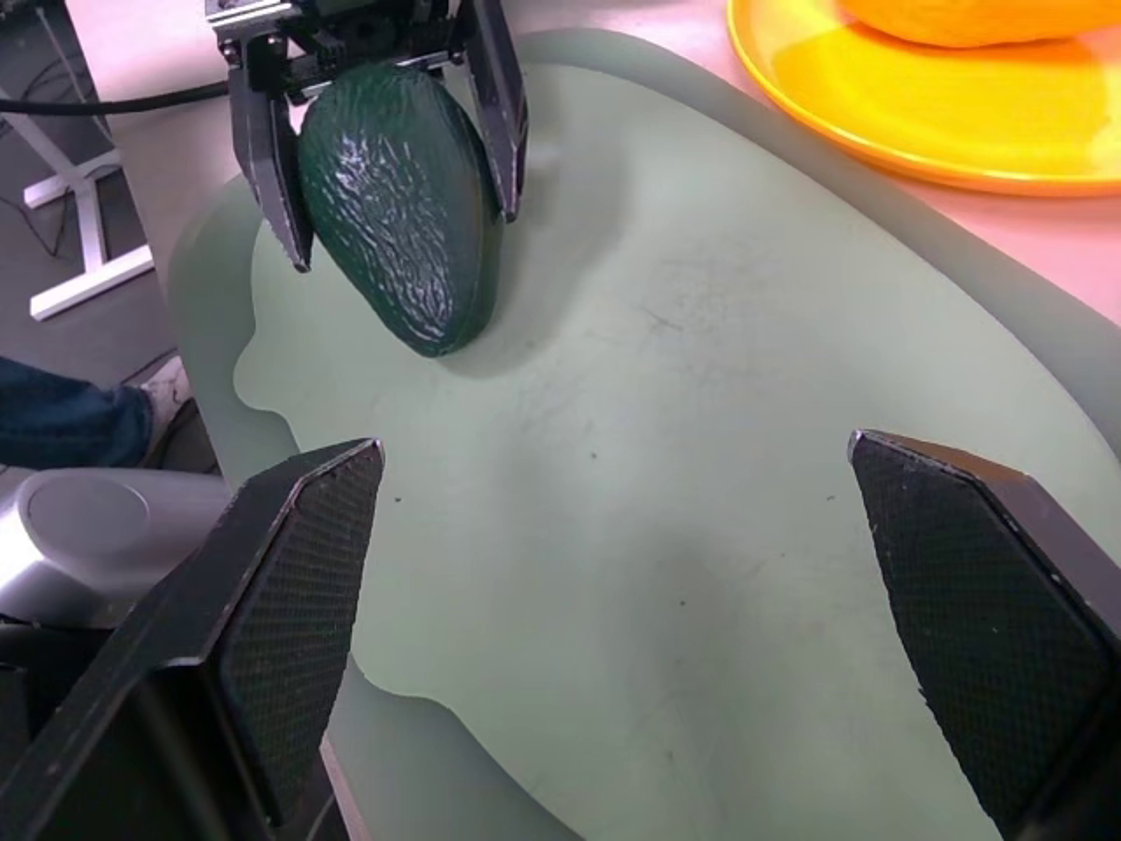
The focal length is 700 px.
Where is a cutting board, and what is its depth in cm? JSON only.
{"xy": [620, 568], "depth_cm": 16.5}
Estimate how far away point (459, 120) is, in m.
0.198
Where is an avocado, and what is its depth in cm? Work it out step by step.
Position in the image: (394, 176)
Opposite edges: (360, 65), (449, 352)
Size in pixels = √((449 − 360)² + (352 − 65)²) = 300 px
Real size ≈ 8.4 cm
Distance = focal length × real size / size in pixels = 700 × 8.4 / 300 = 19.6 cm
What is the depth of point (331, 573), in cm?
8.0
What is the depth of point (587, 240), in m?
0.222
